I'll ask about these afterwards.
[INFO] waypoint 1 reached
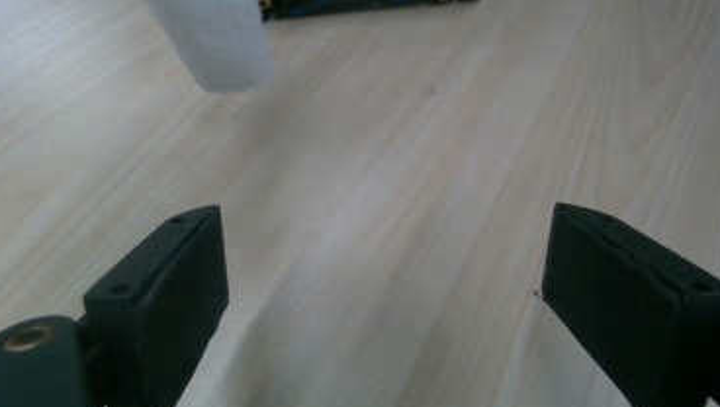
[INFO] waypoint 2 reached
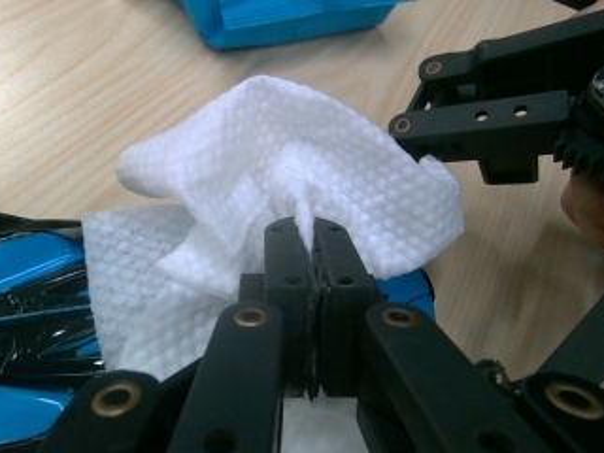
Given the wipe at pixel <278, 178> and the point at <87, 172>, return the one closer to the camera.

Comparing the wipe at pixel <278, 178> and the point at <87, 172>, the smaller distance from the camera belongs to the wipe at pixel <278, 178>.

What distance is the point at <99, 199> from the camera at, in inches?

The estimated depth of the point at <99, 199> from the camera is 6.0 inches.

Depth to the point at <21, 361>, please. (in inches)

The estimated depth of the point at <21, 361> from the camera is 3.7 inches.

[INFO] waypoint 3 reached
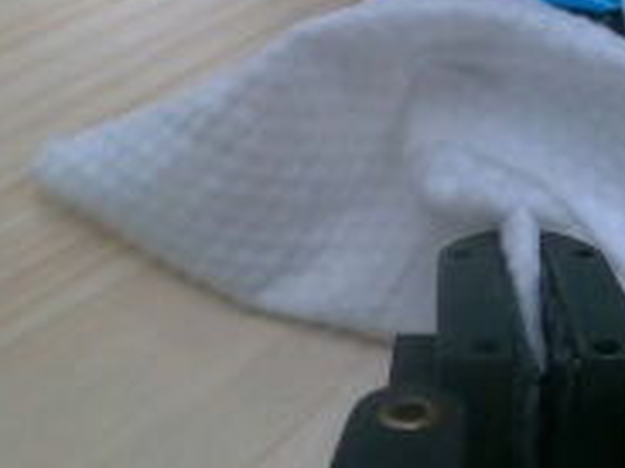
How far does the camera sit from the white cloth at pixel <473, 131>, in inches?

The distance between the lens and the white cloth at pixel <473, 131> is 3.6 inches.

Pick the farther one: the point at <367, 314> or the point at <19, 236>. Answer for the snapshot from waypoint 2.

As for the point at <367, 314> and the point at <19, 236>, the farther away is the point at <19, 236>.

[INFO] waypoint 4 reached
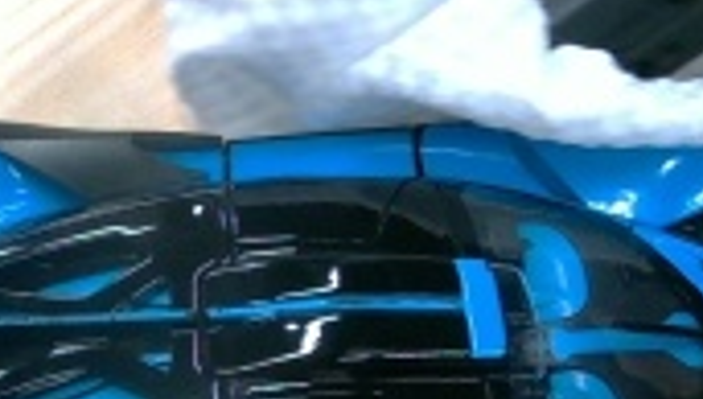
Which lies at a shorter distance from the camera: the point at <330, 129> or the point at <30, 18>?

The point at <330, 129> and the point at <30, 18> differ in depth, and the closer of them is the point at <330, 129>.

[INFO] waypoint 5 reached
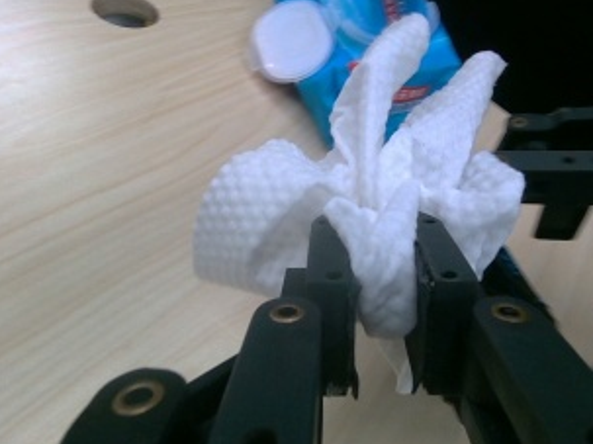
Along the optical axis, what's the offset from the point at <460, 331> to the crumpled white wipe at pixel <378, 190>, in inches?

The crumpled white wipe at pixel <378, 190> sits deeper in the scene than the point at <460, 331>, by 1.2 inches.

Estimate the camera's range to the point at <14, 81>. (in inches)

Measured from the camera, the point at <14, 81> is 10.9 inches away.

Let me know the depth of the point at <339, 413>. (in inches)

From the lens, the point at <339, 413> is about 8.2 inches away.

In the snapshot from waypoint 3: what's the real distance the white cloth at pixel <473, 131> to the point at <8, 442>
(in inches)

The direct distance between the white cloth at pixel <473, 131> and the point at <8, 442> works out to 3.1 inches.

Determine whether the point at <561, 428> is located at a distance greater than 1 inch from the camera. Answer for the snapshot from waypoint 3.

yes

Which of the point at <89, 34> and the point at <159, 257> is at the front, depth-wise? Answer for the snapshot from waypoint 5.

Between the point at <89, 34> and the point at <159, 257>, the lens is nearest to the point at <159, 257>.

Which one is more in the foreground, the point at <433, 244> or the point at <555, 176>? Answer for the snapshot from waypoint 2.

Between the point at <433, 244> and the point at <555, 176>, the one closer to the camera is the point at <433, 244>.

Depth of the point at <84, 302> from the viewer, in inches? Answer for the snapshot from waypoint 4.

The distance between the lens and the point at <84, 302> is 3.4 inches.

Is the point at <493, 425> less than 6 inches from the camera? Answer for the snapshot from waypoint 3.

yes

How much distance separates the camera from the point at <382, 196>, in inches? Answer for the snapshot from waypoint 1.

From the lens, the point at <382, 196> is about 6.0 inches away.

